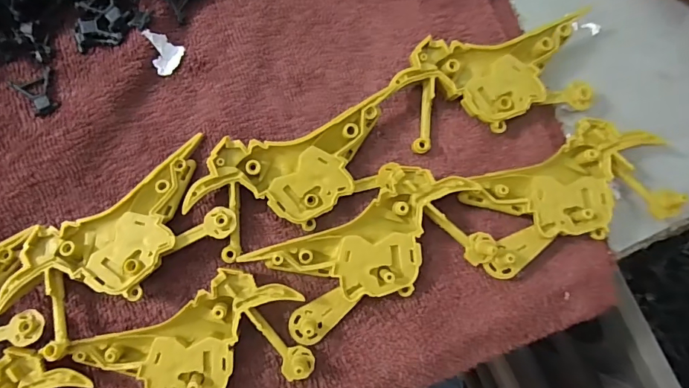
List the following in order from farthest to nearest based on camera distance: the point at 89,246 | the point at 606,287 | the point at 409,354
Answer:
the point at 606,287 > the point at 409,354 > the point at 89,246

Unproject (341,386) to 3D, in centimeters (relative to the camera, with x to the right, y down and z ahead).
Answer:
(-0.3, 8.5, 19.4)

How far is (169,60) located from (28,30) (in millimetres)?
67

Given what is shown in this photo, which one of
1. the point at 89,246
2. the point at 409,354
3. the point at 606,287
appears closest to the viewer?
the point at 89,246

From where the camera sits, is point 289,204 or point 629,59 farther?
point 629,59

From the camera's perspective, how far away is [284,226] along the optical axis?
197mm

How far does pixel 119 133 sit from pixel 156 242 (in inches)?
2.22

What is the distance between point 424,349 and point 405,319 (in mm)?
16

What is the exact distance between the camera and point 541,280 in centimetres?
21.5

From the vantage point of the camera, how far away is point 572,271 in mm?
218

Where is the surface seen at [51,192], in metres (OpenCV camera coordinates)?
(-0.132, -0.001, 0.176)

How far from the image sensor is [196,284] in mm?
188

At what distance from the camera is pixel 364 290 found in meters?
0.192

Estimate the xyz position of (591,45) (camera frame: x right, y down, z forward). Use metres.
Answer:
(0.129, -0.079, 0.241)

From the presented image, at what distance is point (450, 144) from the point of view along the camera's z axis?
216 millimetres

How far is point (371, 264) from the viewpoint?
19.4 centimetres

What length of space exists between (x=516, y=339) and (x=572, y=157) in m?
0.093

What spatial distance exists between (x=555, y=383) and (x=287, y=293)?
380 mm

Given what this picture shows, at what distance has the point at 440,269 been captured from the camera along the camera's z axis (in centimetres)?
20.6

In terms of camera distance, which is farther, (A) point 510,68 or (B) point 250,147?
(A) point 510,68

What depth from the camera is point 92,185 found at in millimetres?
183

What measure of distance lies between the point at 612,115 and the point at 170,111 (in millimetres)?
224
